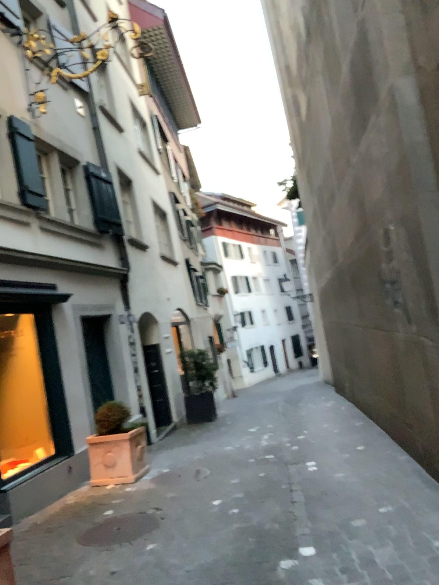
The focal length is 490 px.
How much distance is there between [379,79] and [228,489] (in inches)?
146

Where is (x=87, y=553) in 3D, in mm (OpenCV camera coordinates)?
(-967, 1963, 3607)

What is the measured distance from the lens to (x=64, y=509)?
16.0 ft

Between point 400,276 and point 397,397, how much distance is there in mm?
1397

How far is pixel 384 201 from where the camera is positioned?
3807 mm

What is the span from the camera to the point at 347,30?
424 centimetres

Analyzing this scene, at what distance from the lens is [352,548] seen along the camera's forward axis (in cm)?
298

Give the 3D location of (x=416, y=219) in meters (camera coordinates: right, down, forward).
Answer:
(1.26, -0.42, 3.12)

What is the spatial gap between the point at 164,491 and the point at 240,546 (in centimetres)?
181

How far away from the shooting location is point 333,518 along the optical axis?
3500mm

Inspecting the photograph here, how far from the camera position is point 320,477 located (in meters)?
4.53

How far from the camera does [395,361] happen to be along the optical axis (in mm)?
4531

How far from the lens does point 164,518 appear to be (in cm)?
411

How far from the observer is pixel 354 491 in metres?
3.99

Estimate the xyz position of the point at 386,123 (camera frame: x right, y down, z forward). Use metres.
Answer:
(1.15, -1.12, 3.37)
